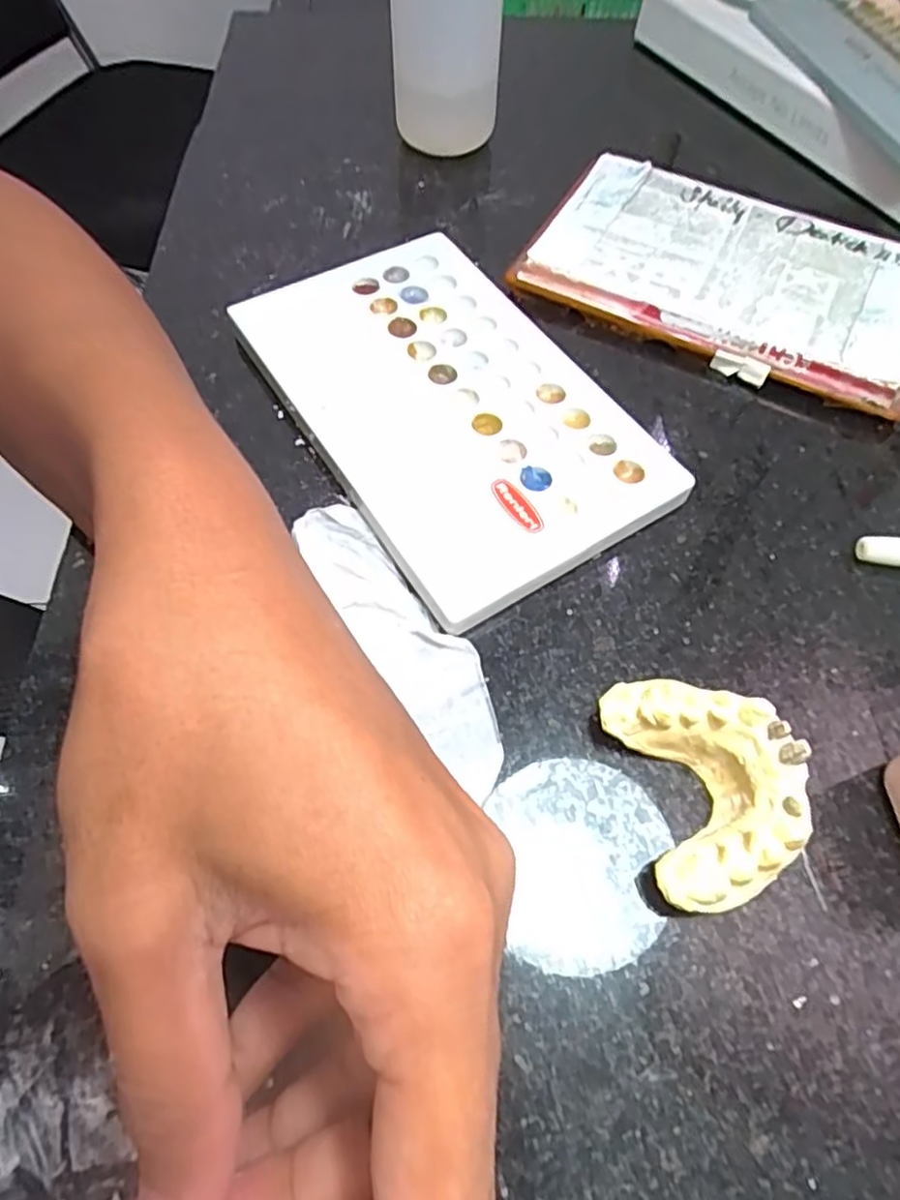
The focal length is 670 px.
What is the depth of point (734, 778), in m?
0.152
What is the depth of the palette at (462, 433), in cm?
23.3
